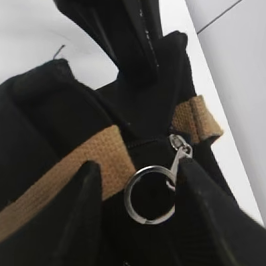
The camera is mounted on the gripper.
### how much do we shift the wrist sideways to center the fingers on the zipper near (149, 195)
right by 4 millimeters

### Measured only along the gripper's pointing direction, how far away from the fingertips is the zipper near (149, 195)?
~16 millimeters

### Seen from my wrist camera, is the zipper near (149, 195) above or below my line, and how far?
down by 15 millimeters

